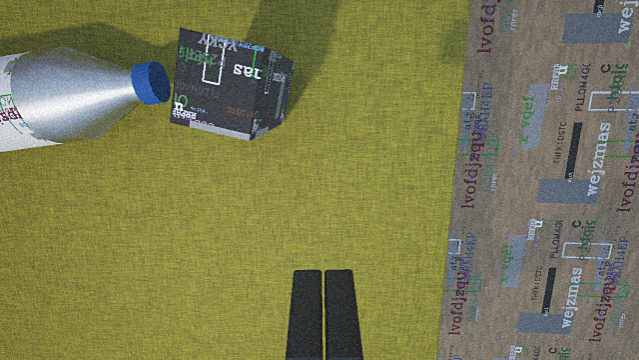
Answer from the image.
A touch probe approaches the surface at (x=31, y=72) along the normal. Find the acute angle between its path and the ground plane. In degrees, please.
62
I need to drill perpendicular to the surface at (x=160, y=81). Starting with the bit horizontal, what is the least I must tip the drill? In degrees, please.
0
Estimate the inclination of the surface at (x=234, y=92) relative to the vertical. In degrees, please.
90
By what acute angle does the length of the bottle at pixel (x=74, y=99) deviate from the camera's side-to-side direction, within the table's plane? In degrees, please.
8
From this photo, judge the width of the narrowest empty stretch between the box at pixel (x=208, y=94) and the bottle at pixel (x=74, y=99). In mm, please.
40
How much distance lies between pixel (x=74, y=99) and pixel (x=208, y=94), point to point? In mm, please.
124
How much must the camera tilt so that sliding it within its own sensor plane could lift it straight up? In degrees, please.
75
